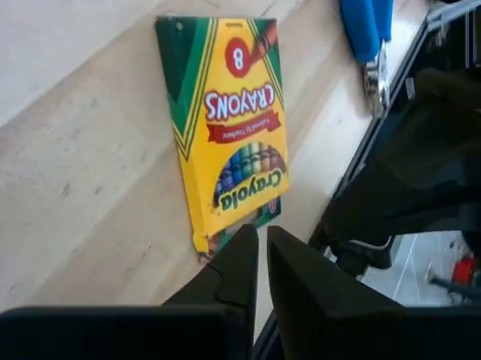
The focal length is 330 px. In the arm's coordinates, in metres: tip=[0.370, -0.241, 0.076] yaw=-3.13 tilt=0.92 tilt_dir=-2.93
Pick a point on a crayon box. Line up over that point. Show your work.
Crayon box: at (219, 52)
Going straight down, the gripper lands at: (155, 210)
Offset right in the image ≈ 0.031 m
Offset up in the image ≈ 0.069 m
Image right, in the arm's axes = (cos(yaw), sin(yaw)) = (cos(-3.13), sin(-3.13)) = (-1.000, -0.012)
Image up, in the arm's axes = (-sin(yaw), cos(yaw)) = (0.012, -1.000)
Move = offset right × image right + offset up × image up = 0.031 × (-1.000, -0.012) + 0.069 × (0.012, -1.000) = (-0.030, -0.069) m
New position = tip + move = (0.370, -0.241) + (-0.030, -0.069) = (0.340, -0.310) m
Distance to move = √((-0.030)² + (-0.069)²) = 0.075 m
Lined up before moving (within 0.02 m)? 0.075 ≥ 0.02, so no
